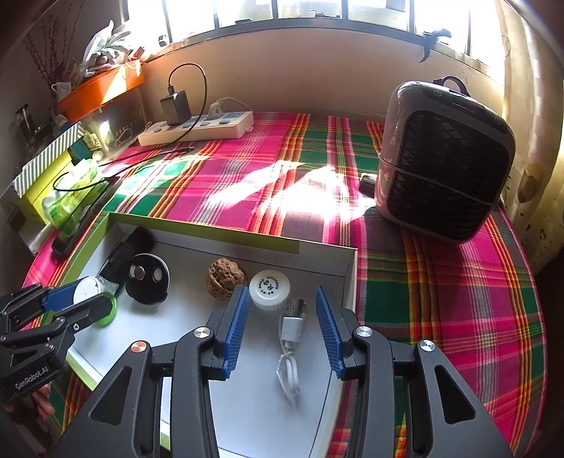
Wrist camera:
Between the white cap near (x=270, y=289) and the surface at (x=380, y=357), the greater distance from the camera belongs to the white cap near (x=270, y=289).
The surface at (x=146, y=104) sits forty-five centimetres from the camera.
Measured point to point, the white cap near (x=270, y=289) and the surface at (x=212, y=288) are four centimetres apart.
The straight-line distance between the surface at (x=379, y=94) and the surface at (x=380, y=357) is forty-six centimetres.
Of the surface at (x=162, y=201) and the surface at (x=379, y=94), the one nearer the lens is the surface at (x=162, y=201).
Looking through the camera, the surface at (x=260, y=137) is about thirty-three centimetres away.
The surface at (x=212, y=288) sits fourteen centimetres from the camera.
